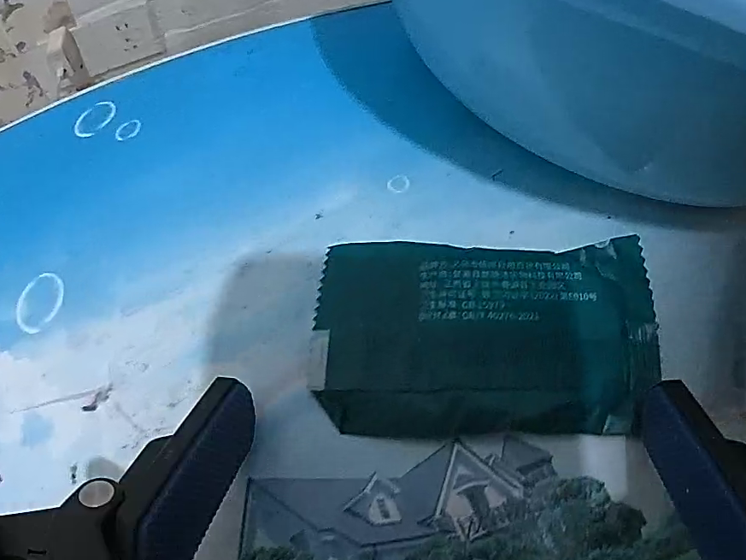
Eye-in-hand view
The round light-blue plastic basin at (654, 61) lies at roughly 3.6 in from the camera.
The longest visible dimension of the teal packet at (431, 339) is 3.4 in.
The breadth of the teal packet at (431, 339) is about 1.8 in.
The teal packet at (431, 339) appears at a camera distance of 4.8 in.
